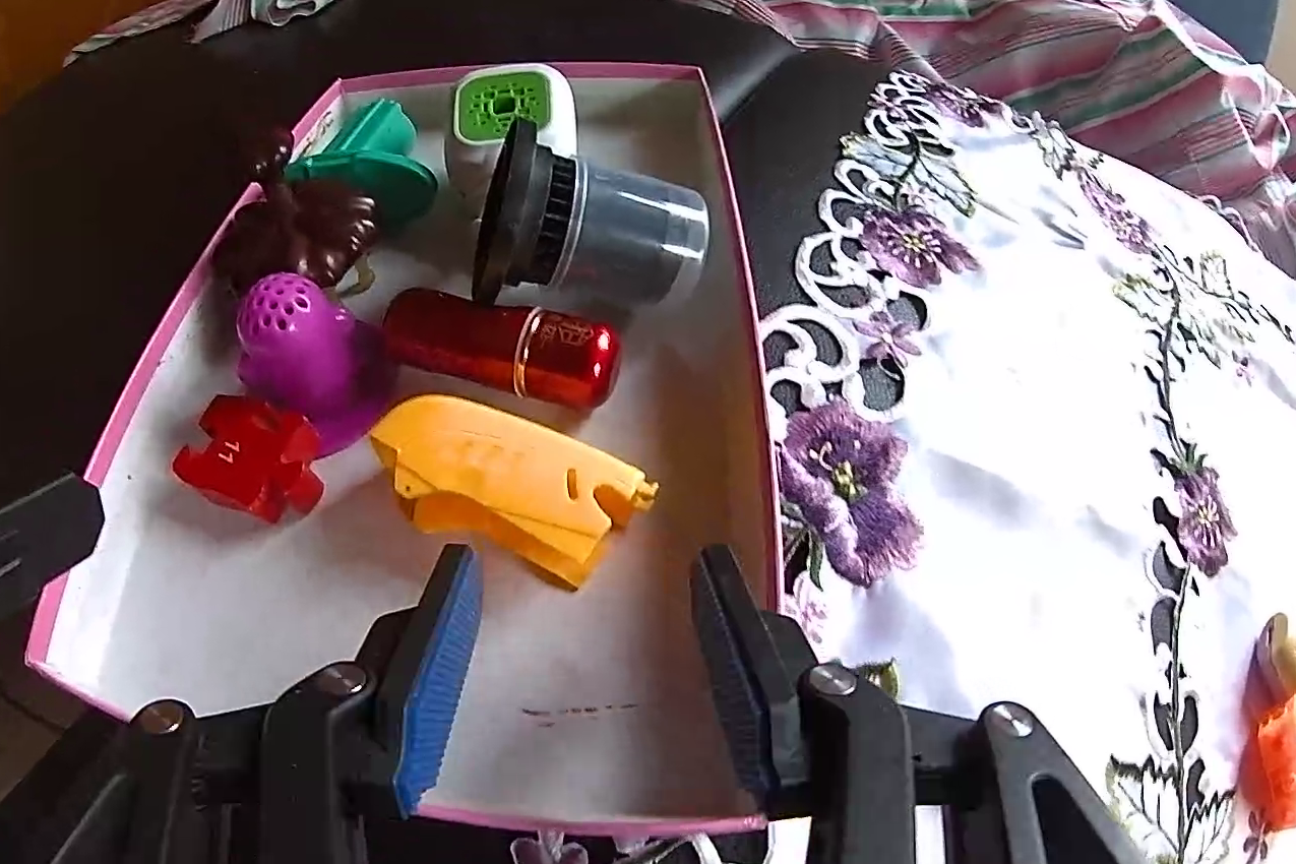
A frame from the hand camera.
<question>If a pan meant to centre the white embroidered cloth located at x=1057, y=395 went the wrong way, which edge of the view would the white embroidered cloth located at x=1057, y=395 drift toward, left or right? Format: JSON</question>
<answer>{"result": "right"}</answer>
<question>If a detector's box slid from the black-capped cup located at x=600, y=228 onto the brown flower-shaped lid located at x=305, y=233 by mistake, did it slide left or right? Format: JSON</question>
<answer>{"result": "left"}</answer>
